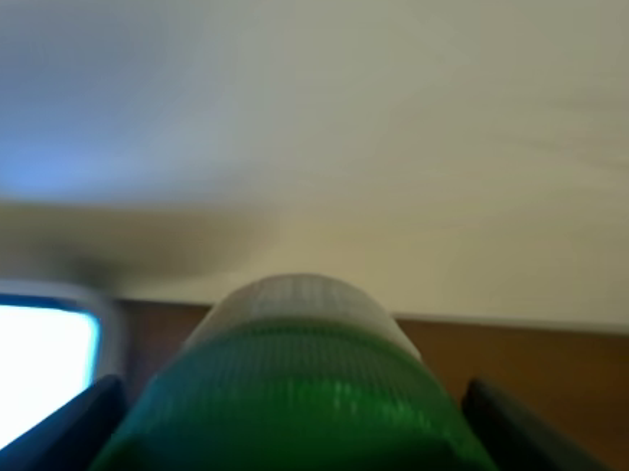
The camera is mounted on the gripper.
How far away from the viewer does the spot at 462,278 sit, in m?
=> I'd estimate 0.29 meters.
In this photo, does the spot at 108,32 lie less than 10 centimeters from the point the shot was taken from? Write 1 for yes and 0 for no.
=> 0
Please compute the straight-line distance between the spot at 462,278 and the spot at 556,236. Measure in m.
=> roughly 0.06 meters
